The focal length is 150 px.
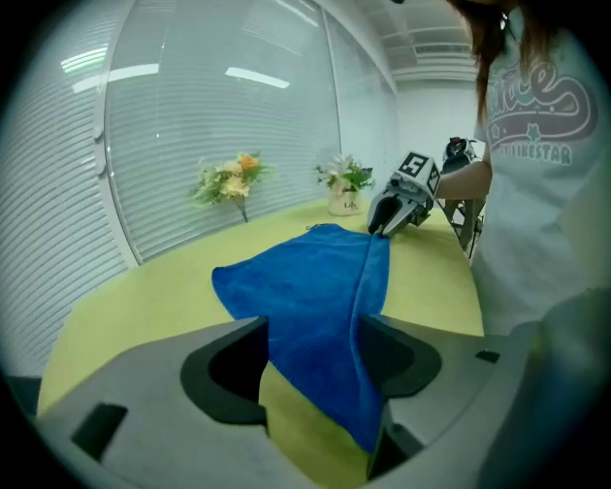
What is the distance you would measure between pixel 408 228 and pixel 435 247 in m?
0.108

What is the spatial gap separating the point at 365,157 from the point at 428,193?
1109mm

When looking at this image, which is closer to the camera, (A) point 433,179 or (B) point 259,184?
(A) point 433,179

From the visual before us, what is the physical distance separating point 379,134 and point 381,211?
157.5 cm

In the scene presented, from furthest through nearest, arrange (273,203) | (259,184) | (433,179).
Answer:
1. (273,203)
2. (259,184)
3. (433,179)

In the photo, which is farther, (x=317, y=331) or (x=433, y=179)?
(x=433, y=179)

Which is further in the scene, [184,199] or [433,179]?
[184,199]

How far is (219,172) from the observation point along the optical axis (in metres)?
0.366

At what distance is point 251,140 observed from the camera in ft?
1.486

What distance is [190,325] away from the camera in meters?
0.138

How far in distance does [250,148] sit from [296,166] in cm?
22.6

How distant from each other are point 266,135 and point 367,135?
1.035 m

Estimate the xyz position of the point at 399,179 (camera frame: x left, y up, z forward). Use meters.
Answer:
(-0.199, 0.141, 0.264)

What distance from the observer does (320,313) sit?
14.9 centimetres

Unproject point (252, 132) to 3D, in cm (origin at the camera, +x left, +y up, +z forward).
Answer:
(19.7, 41.0, 44.4)

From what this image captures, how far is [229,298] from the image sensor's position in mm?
178

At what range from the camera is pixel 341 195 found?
430 mm

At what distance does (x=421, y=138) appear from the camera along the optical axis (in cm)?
170.1

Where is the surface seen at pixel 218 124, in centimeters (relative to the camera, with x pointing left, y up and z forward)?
(28.4, 38.7, 35.7)

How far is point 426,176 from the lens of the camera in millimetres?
214

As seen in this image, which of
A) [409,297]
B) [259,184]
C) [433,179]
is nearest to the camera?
[409,297]

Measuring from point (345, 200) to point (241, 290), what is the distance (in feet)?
1.264

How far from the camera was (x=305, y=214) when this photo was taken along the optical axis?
0.511 meters
